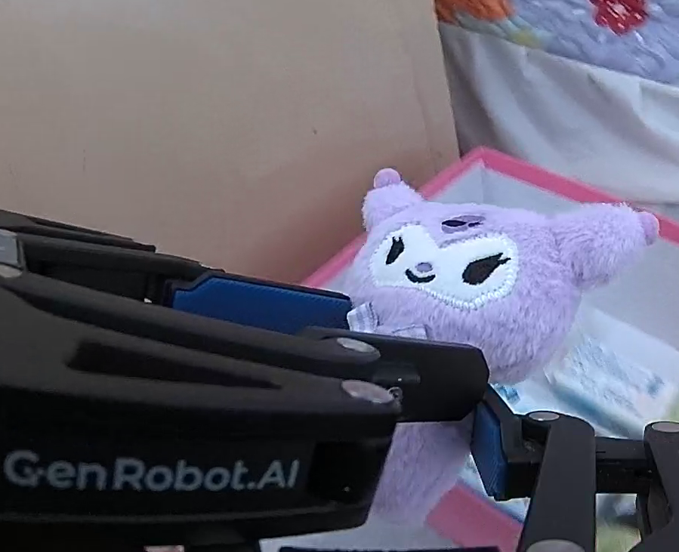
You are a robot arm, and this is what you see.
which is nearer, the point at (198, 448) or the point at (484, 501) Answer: The point at (198, 448).
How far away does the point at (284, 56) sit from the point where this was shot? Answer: 12.6 inches.
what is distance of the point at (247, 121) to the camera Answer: 12.9 inches.
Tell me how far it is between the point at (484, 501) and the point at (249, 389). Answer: 6.9 inches.
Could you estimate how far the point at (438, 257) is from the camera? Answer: 5.9 inches.
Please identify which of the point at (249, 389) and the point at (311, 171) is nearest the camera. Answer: The point at (249, 389).
